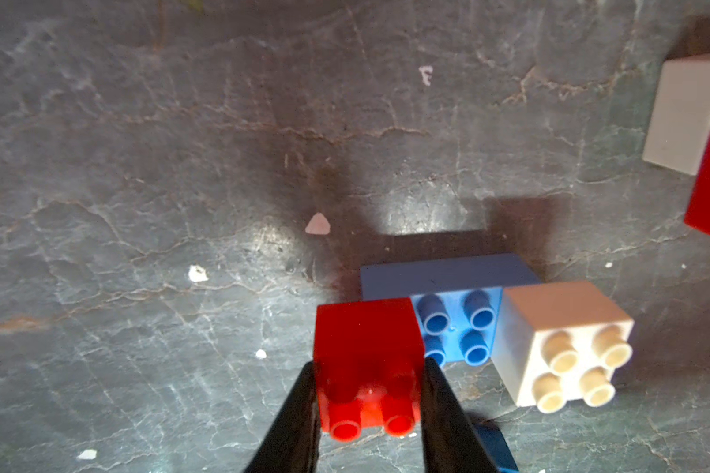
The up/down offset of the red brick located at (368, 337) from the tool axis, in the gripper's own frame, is 0.7 in up.
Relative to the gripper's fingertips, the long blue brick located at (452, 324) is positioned 1.2 in right, 0.2 in up and 0.6 in forward.
